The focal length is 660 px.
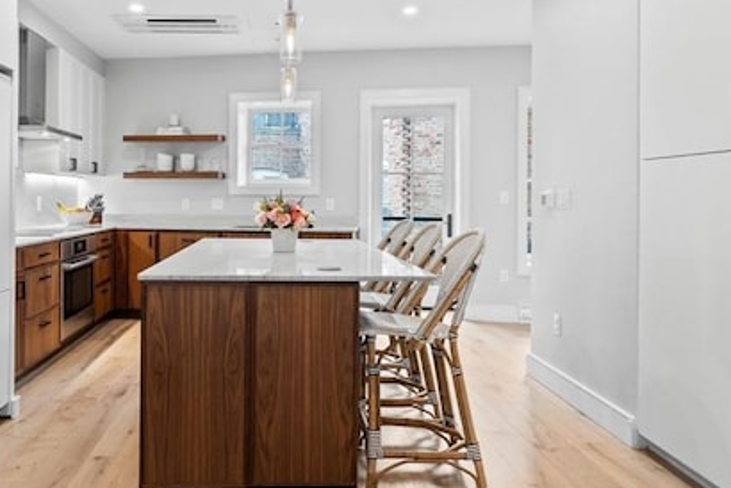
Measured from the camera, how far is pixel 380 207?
6.41 meters

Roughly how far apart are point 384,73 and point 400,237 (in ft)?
8.97

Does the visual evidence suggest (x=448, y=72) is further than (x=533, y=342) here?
Yes

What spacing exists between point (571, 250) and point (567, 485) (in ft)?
4.79

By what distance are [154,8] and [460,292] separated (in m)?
3.44

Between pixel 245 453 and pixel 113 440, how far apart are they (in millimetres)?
1020

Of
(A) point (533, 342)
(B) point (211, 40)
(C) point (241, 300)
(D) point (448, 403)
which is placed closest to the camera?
(C) point (241, 300)

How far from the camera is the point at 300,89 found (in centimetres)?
630

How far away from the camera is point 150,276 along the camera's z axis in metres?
2.16

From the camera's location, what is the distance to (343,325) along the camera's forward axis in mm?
2326

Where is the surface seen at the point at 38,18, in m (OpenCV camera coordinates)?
(-2.45, -1.69, 4.61)

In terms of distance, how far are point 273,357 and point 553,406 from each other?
204 cm

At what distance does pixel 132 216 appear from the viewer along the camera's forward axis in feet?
20.6

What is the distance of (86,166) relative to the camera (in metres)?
5.71

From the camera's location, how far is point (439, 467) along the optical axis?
9.34 feet

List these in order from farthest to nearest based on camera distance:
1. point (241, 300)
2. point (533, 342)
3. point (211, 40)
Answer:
point (211, 40) > point (533, 342) > point (241, 300)

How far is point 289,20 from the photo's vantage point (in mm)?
2799

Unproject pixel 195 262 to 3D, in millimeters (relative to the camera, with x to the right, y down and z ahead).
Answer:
(-696, 76, 2632)

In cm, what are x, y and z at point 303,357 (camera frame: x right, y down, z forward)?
(-22, 39, 231)

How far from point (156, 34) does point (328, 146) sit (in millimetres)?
1918

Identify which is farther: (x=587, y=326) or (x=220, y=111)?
(x=220, y=111)

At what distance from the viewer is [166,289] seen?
2.21 meters

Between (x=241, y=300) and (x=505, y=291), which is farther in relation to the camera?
(x=505, y=291)
